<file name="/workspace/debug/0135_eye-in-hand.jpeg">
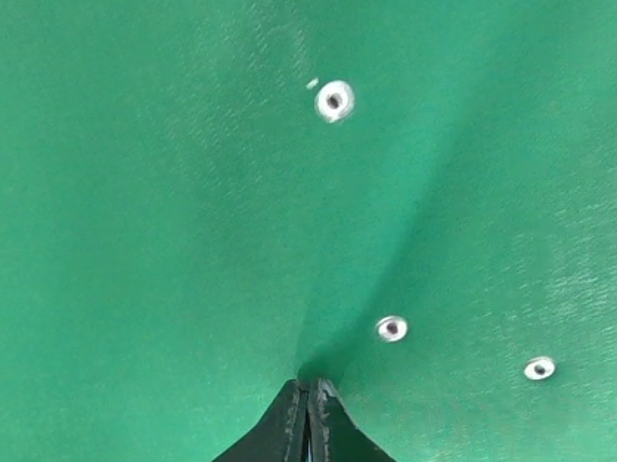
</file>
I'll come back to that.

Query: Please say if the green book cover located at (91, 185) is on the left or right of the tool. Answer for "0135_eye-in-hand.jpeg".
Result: left
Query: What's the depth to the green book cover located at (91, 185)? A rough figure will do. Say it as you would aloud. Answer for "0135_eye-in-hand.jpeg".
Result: one hundred thirty-eight millimetres
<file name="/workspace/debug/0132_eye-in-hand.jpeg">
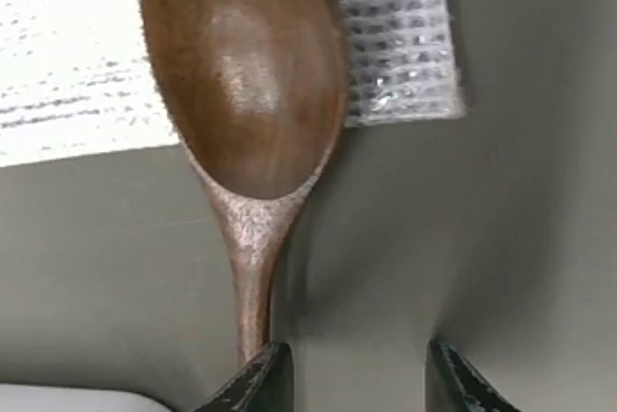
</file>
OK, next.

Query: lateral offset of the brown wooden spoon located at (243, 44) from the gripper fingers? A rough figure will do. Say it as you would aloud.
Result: sixteen millimetres to the left
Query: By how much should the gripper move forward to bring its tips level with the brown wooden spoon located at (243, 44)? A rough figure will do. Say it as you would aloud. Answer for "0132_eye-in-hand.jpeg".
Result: thirteen millimetres
